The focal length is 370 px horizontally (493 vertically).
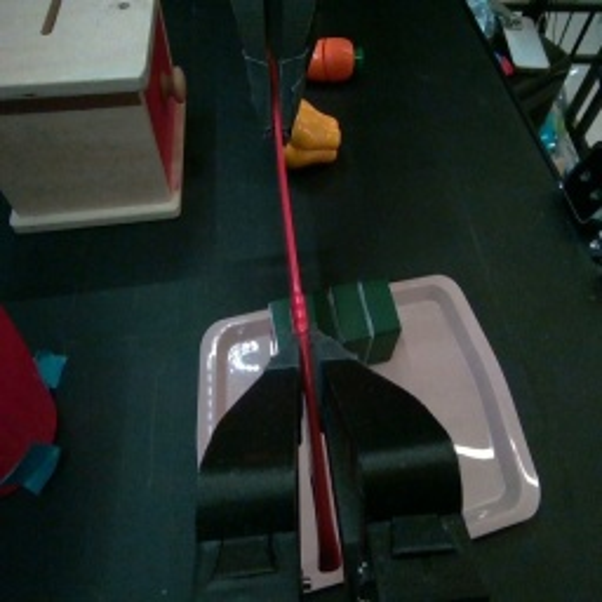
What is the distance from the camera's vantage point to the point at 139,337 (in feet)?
0.93

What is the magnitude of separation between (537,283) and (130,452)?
340mm

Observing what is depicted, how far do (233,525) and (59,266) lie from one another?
12.10 inches

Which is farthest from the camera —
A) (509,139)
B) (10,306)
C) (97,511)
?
(509,139)

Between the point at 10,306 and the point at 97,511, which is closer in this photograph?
the point at 97,511

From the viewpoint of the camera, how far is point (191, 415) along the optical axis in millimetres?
262

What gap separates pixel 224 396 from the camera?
0.873ft

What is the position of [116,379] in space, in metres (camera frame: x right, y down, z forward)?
(-0.137, 0.042, 0.270)

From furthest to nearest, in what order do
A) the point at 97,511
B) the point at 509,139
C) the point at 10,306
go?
the point at 509,139
the point at 10,306
the point at 97,511

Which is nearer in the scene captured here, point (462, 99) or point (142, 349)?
point (142, 349)

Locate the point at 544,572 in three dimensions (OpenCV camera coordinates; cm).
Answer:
(15.5, 12.9, 23.3)

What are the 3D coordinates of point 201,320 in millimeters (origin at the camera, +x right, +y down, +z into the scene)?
(-80, 10, 291)

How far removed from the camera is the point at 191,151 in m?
0.36

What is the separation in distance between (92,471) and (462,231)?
32.9cm

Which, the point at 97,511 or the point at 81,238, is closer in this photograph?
the point at 97,511

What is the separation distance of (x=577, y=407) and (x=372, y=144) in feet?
0.81

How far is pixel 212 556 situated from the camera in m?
0.07

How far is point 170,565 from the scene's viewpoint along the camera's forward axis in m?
0.23

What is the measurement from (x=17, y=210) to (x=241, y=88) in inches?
9.02

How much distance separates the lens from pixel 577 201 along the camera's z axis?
340 mm

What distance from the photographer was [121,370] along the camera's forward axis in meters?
0.27

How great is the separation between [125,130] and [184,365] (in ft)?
0.48

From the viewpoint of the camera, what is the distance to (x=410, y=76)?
41.9 centimetres
